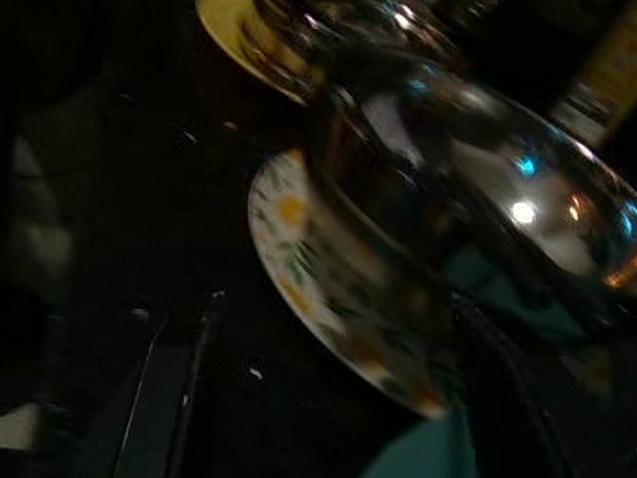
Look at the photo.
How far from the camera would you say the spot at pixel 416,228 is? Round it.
21 cm
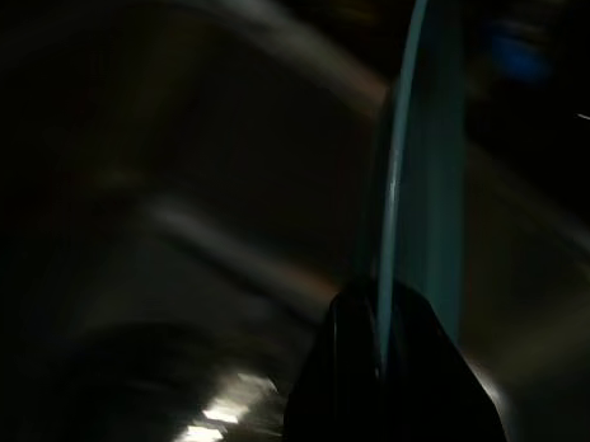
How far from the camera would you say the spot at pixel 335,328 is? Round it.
8 cm
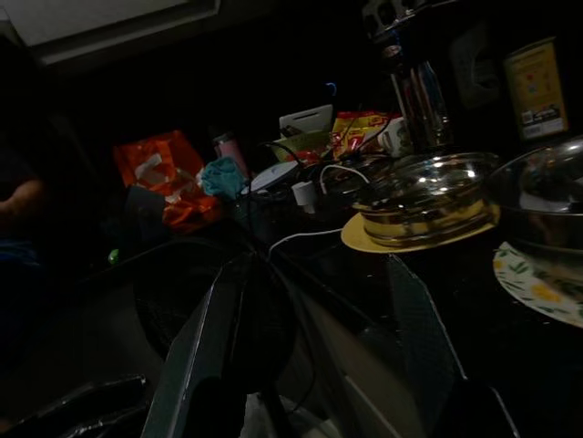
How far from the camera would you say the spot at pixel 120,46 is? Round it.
115 cm
